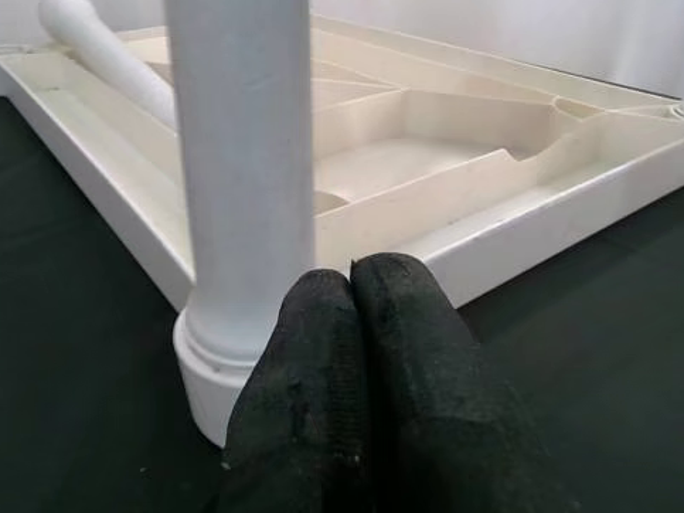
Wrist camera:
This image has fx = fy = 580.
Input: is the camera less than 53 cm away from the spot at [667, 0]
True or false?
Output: false
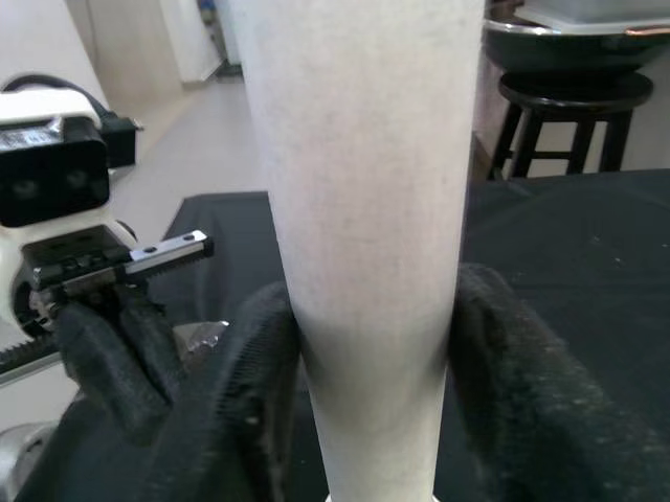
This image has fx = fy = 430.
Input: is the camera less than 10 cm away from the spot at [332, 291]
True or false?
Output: true
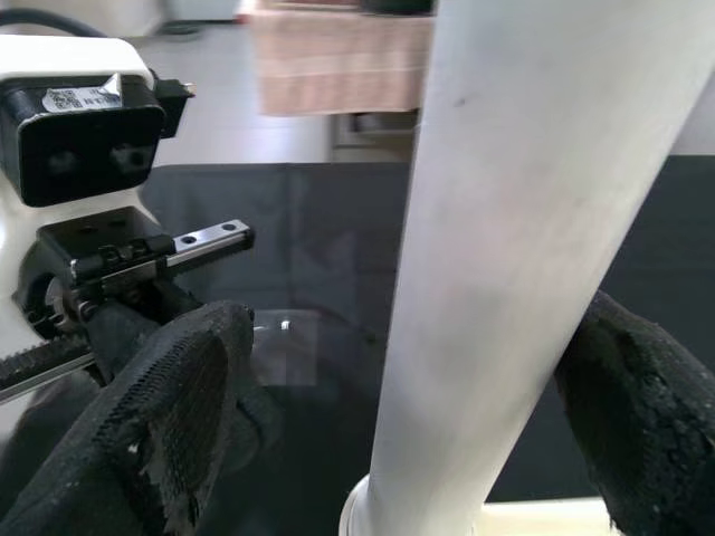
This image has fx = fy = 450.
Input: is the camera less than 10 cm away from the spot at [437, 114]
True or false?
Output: true
